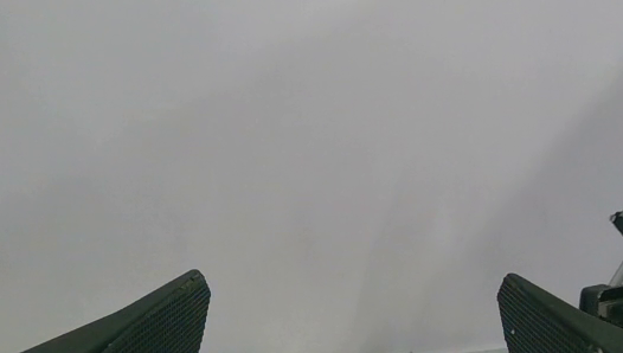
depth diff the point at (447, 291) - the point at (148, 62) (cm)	25
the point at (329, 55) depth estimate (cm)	50
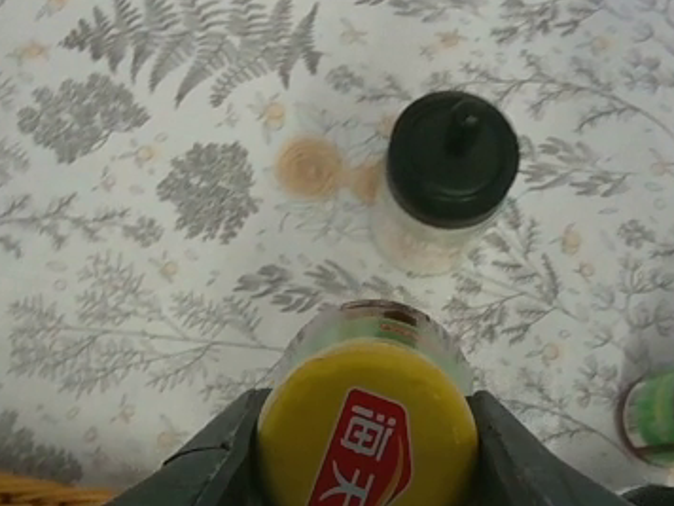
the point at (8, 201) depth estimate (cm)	48
